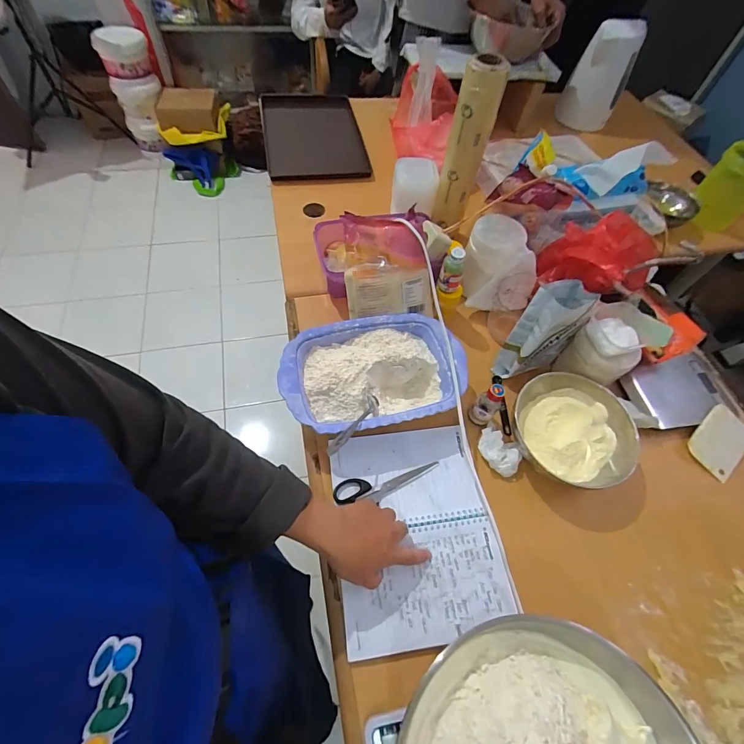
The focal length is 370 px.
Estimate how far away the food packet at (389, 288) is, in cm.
60.4
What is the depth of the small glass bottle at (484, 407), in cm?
55.6
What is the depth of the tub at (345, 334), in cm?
58.0
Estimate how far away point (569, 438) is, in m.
0.537
